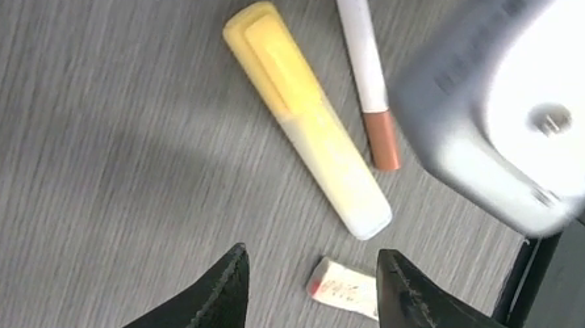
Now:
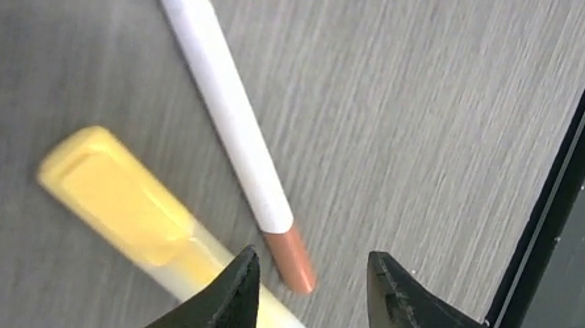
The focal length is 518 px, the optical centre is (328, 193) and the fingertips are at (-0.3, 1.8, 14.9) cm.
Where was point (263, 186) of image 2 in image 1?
[369, 73]
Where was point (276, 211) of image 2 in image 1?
[376, 96]
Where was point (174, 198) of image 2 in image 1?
[309, 65]
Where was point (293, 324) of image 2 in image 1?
[380, 197]
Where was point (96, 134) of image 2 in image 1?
[268, 4]
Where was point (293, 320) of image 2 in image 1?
[380, 194]
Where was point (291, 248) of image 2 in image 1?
[385, 126]
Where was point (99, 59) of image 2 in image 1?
out of view
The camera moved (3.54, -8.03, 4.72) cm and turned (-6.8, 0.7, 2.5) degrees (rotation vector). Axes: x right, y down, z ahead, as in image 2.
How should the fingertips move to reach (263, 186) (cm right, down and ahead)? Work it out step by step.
Match in image 1: (369, 73)
Lens distortion: small
Corrected for the turn = (369, 73) rotated by (6.8, -0.7, -2.5) degrees = (357, 5)
Parallax in y = 5 − 186 = -181 px
Pixels from centre = 5 − 193 = -188 px
Depth = (focal length × move down − pixels from centre × move ahead) / parallax = (518 × (-8.03) − (-188) × 4.72) / (-181) = (-4159.54 − (-887.36)) / (-181) = -3272.18 / (-181) = 18.1 cm
Right of the camera = (x − centre x) × depth / focal length = (263 − 328) × 18.1 / 518 = -2.3 cm
Down from the camera = (y − centre y) × depth / focal length = (186 − 193) × 18.1 / 518 = -0.2 cm
Offset = (right, down, depth) − fingertips = (-2.3, -0.2, 18.1) − (-0.3, 1.8, 14.9) = (-2.0, -2.0, 3.2) cm
Between the fingers? no
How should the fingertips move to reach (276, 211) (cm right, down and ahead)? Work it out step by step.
Match in image 1: (376, 96)
Lens distortion: small
Corrected for the turn = (376, 96) rotated by (6.8, -0.7, -2.5) degrees = (365, 29)
Parallax in y = 29 − 211 = -182 px
Pixels from centre = 29 − 193 = -164 px
Depth = (focal length × move down − pixels from centre × move ahead) / parallax = (518 × (-8.03) − (-164) × 4.72) / (-182) = (-4159.54 − (-774.08)) / (-182) = -3385.46 / (-182) = 18.6 cm
Right of the camera = (x − centre x) × depth / focal length = (276 − 328) × 18.6 / 518 = -1.9 cm
Down from the camera = (y − centre y) × depth / focal length = (211 − 193) × 18.6 / 518 = 0.6 cm
Offset = (right, down, depth) − fingertips = (-1.9, 0.6, 18.6) − (-0.3, 1.8, 14.9) = (-1.6, -1.2, 3.7) cm
Between the fingers? no
